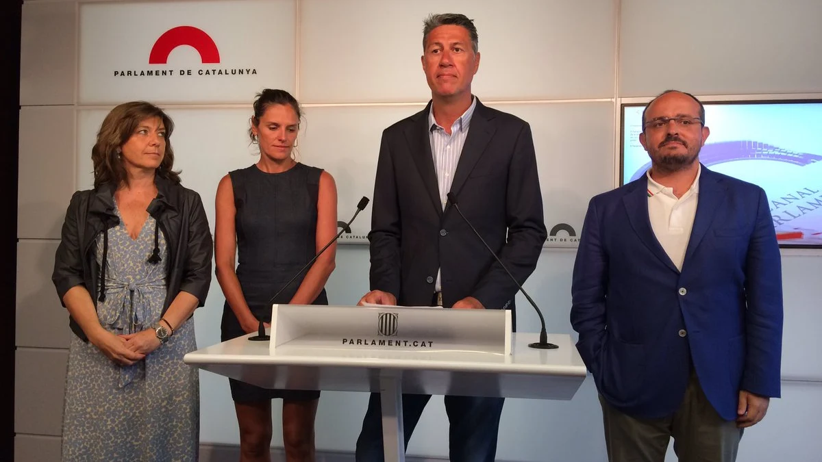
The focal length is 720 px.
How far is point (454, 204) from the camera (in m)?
1.728
